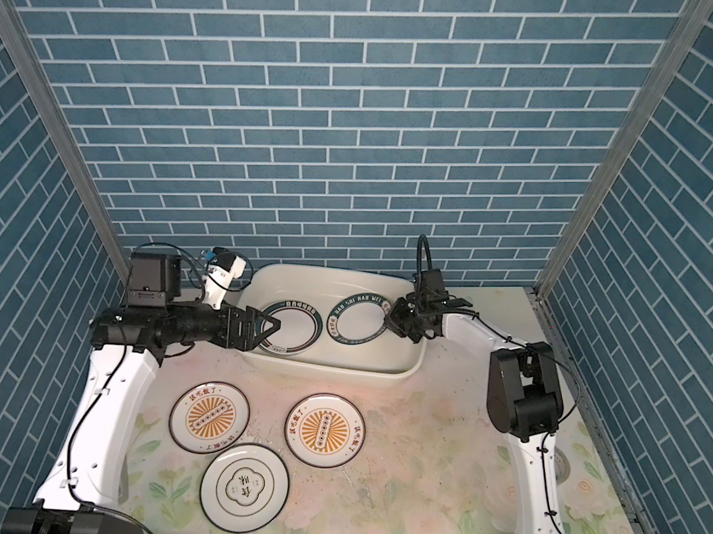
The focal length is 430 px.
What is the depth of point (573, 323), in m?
1.141
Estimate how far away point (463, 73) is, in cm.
82.6
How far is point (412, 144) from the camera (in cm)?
94.0
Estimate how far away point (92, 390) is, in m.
0.464
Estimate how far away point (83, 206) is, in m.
1.015
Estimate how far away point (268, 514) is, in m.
0.834
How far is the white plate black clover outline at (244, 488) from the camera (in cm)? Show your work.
Endpoints: (199, 488), (289, 488)
Real size ~ 18.3 cm
Size in the image = 289 - 199 = 90 px
Depth = focal length * real size / size in the image = 430 * 18.3 / 90 = 87.4 cm
